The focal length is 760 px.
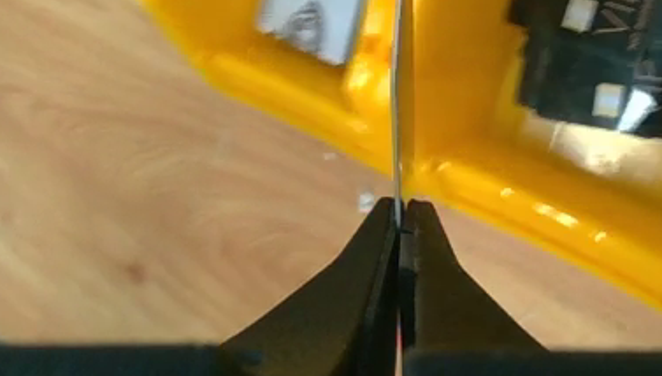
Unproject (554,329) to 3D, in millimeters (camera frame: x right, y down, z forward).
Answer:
(89, 56, 298)

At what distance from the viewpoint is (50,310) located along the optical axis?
0.516m

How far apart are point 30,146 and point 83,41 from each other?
8.7cm

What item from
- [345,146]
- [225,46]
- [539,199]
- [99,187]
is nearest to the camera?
[539,199]

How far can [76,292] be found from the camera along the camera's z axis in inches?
19.51

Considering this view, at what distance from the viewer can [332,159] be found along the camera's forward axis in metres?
0.356

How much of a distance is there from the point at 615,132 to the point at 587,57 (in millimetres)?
32

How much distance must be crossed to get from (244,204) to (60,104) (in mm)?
159

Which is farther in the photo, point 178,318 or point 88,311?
point 88,311

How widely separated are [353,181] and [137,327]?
18.4 cm

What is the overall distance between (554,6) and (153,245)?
10.86 inches

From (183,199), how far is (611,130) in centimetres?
24.8

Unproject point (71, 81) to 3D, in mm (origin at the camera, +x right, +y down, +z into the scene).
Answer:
(-153, -65, 473)

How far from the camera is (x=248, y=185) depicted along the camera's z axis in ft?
1.285

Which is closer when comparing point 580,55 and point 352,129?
point 580,55

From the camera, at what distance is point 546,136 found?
27.9 centimetres

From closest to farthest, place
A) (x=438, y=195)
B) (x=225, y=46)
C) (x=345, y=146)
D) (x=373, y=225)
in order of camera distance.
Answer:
(x=373, y=225)
(x=438, y=195)
(x=345, y=146)
(x=225, y=46)

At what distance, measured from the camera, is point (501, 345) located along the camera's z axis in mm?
79

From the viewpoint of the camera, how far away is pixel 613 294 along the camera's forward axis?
0.278m

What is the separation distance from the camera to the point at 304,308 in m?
0.094

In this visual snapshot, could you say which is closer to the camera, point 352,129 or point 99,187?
point 352,129

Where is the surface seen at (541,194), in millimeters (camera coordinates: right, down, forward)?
(71, 2, 249)

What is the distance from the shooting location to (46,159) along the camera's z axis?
499mm
